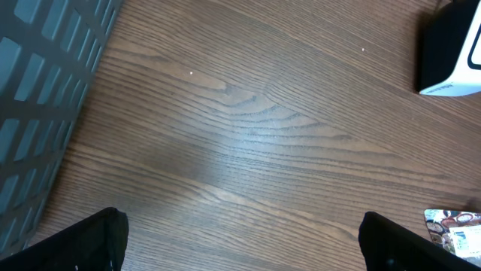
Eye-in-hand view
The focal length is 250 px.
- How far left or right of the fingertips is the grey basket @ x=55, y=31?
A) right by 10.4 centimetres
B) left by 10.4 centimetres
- B)
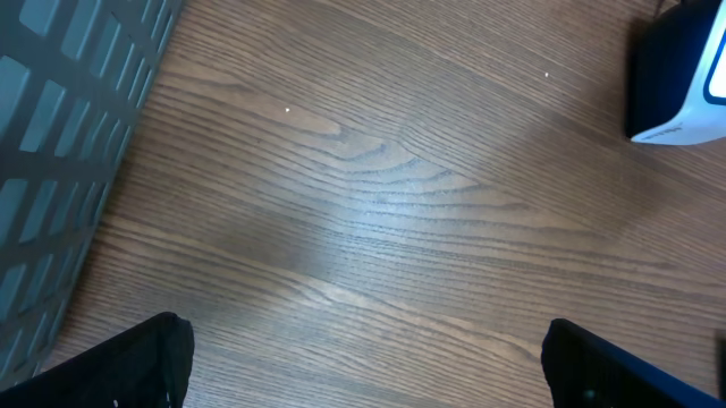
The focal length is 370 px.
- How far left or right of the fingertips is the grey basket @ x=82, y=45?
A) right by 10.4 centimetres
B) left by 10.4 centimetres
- B)
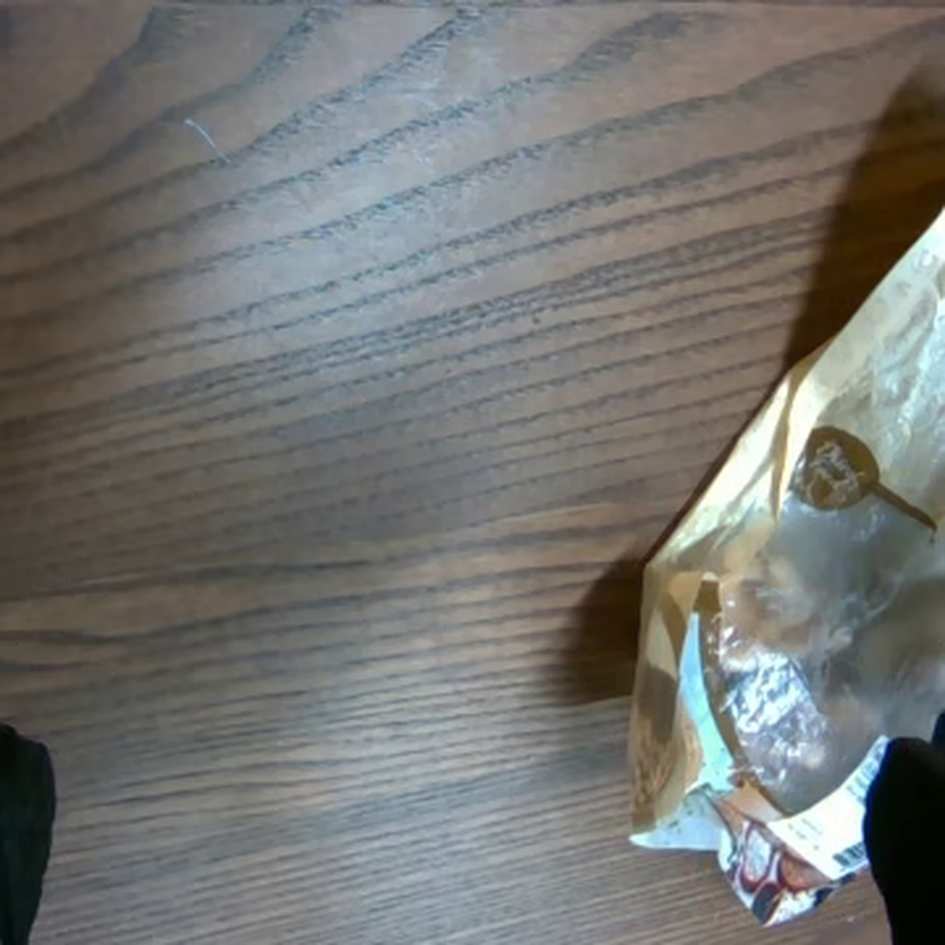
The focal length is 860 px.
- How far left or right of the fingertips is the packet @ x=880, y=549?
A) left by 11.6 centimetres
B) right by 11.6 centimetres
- B)
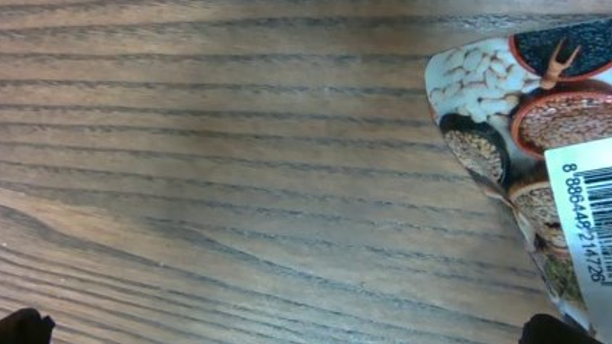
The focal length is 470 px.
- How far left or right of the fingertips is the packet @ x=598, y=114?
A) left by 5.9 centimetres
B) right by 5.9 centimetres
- B)
